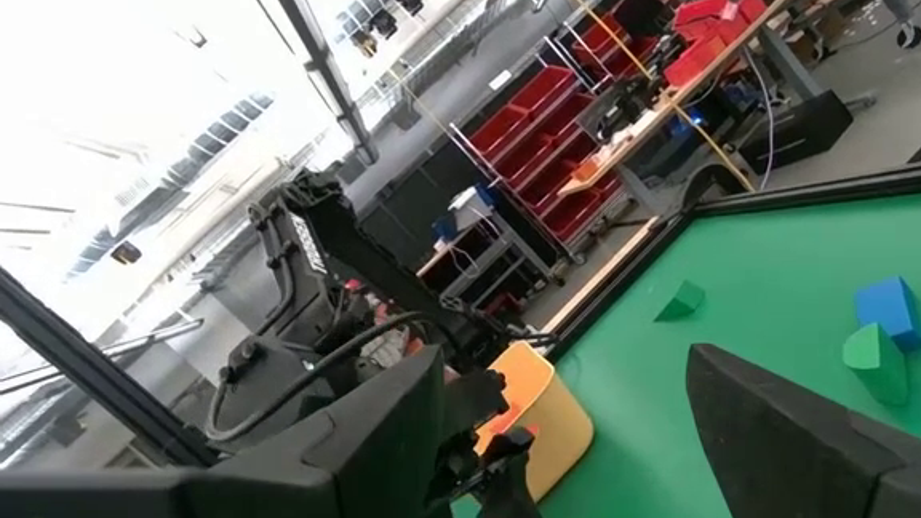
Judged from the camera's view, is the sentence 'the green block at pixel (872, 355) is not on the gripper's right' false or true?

false

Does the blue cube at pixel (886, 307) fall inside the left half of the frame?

no

